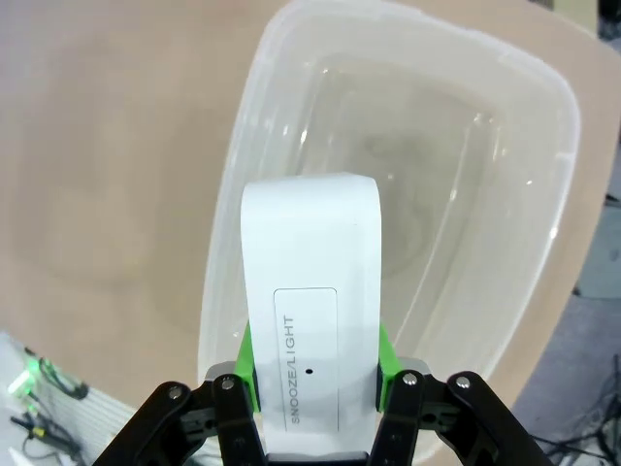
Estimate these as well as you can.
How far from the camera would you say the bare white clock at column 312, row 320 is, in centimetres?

11.5 centimetres

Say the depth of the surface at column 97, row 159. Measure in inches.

13.3 inches

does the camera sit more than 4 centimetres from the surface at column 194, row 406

yes

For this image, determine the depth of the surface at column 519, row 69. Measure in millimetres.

174 millimetres

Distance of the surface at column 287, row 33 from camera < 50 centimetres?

yes

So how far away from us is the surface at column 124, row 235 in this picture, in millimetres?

356 millimetres

